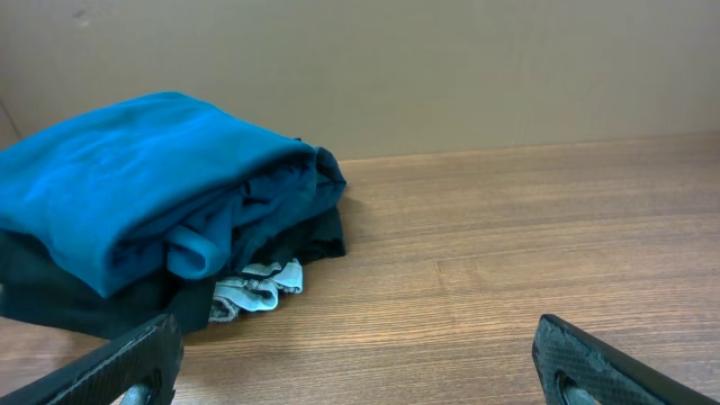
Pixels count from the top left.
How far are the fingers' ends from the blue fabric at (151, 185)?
21.5 cm.
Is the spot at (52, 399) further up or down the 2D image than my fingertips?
Down.
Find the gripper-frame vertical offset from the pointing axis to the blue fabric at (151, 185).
Down by 2.6 cm.
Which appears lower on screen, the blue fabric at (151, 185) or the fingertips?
The fingertips.
